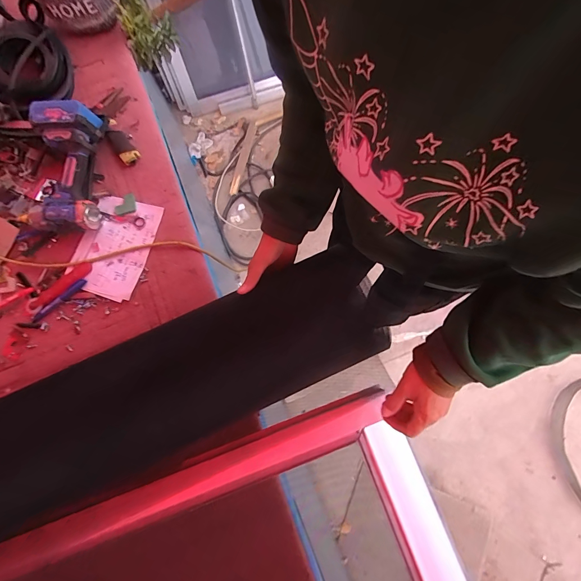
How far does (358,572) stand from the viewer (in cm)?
114.1

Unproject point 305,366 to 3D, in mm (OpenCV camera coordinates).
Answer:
(25, 125, 539)

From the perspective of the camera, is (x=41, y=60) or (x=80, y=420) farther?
(x=41, y=60)

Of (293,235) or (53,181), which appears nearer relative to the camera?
(293,235)

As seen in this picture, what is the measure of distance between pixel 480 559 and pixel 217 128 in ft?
6.726

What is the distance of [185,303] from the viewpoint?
25.75 inches

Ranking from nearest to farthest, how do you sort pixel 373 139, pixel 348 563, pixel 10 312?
pixel 373 139 < pixel 10 312 < pixel 348 563

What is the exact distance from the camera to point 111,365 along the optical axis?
0.506 m

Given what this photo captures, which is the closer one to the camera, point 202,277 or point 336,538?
point 202,277

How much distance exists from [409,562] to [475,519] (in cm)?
89.2

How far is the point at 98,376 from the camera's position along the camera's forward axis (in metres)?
0.495

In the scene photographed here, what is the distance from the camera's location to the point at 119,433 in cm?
49.4

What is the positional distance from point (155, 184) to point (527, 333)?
72.5cm

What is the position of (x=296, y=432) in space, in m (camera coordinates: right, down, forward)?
(0.010, 0.252, 0.577)

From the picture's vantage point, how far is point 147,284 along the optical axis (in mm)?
664

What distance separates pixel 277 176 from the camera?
19.01 inches

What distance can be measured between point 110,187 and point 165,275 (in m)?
0.243

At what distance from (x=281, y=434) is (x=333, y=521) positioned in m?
0.859

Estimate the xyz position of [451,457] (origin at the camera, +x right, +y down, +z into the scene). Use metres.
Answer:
(0.618, 0.642, 1.246)

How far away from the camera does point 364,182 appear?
0.270m

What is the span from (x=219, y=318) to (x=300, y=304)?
141 millimetres

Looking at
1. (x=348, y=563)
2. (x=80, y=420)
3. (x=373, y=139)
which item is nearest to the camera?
(x=373, y=139)

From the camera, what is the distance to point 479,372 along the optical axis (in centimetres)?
36.9
